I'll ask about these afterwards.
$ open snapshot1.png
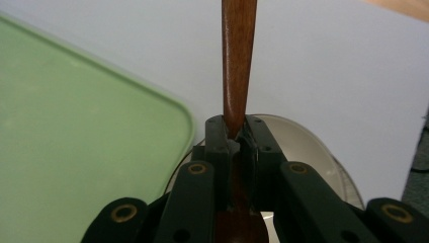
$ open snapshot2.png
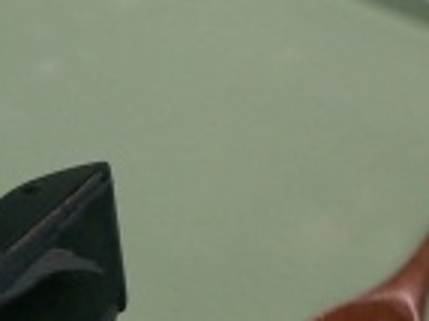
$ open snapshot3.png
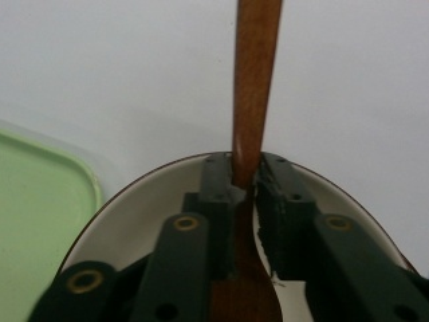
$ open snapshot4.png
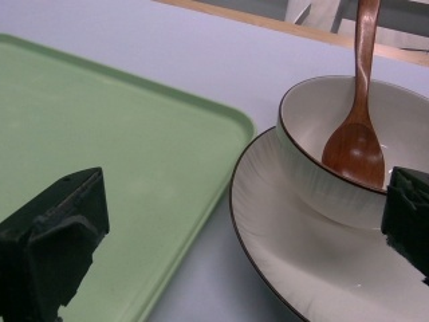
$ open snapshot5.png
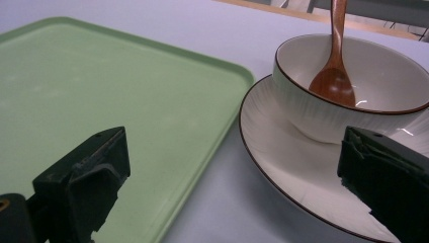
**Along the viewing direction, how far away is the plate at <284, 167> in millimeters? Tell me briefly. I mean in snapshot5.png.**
Looks like 182 millimetres.

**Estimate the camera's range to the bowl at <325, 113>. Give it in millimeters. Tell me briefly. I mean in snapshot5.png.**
Depth: 147 millimetres.

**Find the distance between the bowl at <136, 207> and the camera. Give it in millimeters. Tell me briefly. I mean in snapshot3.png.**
About 103 millimetres.

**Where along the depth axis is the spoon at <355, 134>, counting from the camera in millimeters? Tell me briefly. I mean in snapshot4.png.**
It's roughly 197 millimetres from the lens.

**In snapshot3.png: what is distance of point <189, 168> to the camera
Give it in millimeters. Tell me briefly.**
Maybe 89 millimetres.

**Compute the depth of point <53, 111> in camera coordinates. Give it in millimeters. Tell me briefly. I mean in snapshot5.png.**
Maybe 230 millimetres.

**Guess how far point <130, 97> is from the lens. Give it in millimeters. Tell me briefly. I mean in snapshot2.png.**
The camera is 273 millimetres from point <130, 97>.

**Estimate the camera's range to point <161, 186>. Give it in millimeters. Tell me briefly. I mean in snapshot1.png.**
It's about 229 millimetres away.

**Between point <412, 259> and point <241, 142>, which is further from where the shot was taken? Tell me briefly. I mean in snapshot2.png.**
Point <241, 142> is deeper.

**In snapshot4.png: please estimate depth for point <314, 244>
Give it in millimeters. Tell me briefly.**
I'd estimate 189 millimetres.

